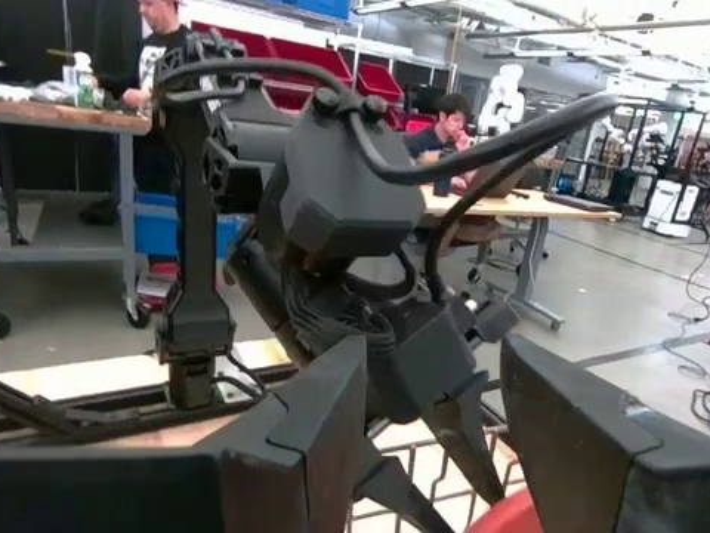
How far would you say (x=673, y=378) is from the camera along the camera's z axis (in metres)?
2.495

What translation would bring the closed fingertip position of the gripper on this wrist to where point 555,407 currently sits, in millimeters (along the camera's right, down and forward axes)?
(15, 4, -33)

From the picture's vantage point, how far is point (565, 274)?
403.3 cm

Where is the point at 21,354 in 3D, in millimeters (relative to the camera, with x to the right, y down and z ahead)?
(-1355, 359, 2016)

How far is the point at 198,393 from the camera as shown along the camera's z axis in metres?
0.607

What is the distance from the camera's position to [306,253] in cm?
22.6

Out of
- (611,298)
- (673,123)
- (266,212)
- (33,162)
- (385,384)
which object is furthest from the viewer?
(673,123)

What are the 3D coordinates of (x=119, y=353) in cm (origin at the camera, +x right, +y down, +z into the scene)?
(-101.2, 37.3, 211.2)

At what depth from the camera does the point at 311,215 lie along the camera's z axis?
0.198 metres

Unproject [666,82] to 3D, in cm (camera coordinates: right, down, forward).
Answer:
(342.0, -202.5, 500.5)

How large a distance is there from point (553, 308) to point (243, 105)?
131.30 inches

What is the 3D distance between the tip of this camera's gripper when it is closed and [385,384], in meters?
0.107

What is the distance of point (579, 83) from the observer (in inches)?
208.07

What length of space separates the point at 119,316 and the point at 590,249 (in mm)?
4383

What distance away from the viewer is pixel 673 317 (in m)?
3.311

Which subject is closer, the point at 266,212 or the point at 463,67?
the point at 266,212

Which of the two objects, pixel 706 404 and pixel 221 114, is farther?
pixel 706 404

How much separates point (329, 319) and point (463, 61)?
5630mm

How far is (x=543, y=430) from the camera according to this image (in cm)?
7.9

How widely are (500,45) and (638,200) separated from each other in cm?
232.9

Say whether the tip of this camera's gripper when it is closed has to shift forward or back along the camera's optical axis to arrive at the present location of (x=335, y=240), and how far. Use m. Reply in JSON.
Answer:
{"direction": "forward", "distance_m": 0.094}

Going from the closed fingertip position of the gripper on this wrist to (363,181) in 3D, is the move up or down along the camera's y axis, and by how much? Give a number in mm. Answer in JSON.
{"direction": "up", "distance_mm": 55}

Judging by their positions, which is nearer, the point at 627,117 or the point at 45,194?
the point at 45,194

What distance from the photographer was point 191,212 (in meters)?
0.513

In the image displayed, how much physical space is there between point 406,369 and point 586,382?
0.437ft

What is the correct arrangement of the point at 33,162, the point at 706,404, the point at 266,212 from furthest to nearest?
the point at 33,162, the point at 706,404, the point at 266,212
